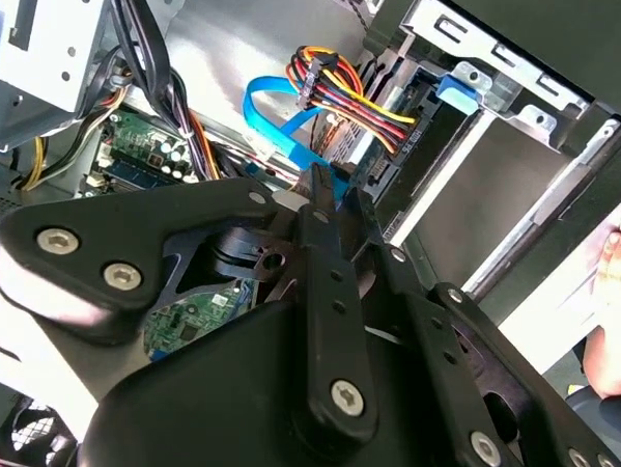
distance from camera to the spot at (255, 188) in cm? Round it.
12 centimeters or so.
Could you check which is nearer to the camera, the spot at (470, 190) or the spot at (517, 412)?
Closer: the spot at (517, 412)
How far apart, point to point, are the spot at (470, 190) and the spot at (317, 383) in cm? Round it.
Roughly 24 centimeters in a straight line.
